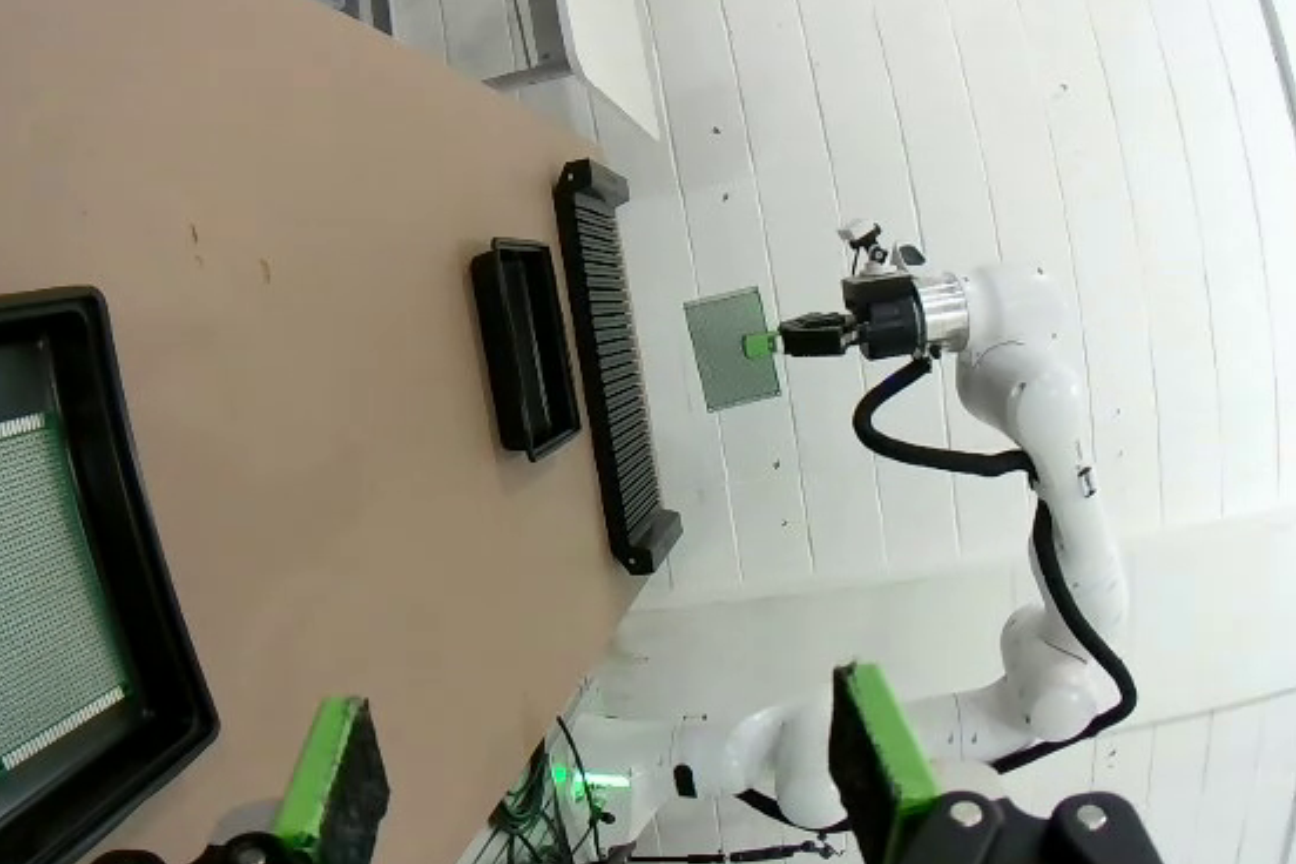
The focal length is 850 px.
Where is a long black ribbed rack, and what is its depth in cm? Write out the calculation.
Location: (644, 529)
Edges: (584, 159), (650, 572)
Span in the image = √((650 - 584)² + (572 - 159)²) = 418 px
Actual span ≈ 47.4 cm
Distance from the camera = focal length · actual span / span in the image = 850 · 47.4 / 418 = 96.4 cm
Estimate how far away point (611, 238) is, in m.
1.04
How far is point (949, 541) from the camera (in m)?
2.05
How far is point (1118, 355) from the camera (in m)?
1.85
